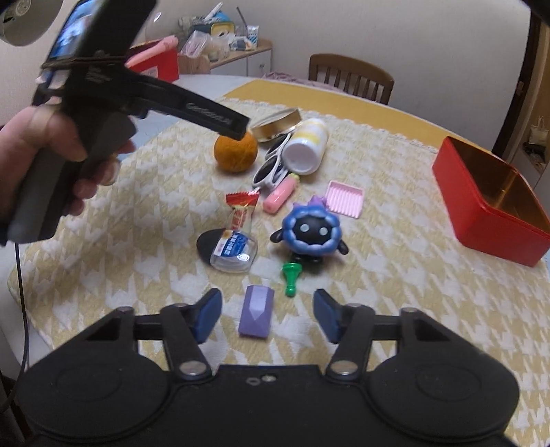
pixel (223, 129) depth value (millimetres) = 170
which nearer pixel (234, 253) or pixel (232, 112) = pixel (232, 112)
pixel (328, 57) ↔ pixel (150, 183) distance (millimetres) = 1110
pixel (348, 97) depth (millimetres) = 545
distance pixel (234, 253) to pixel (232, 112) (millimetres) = 112
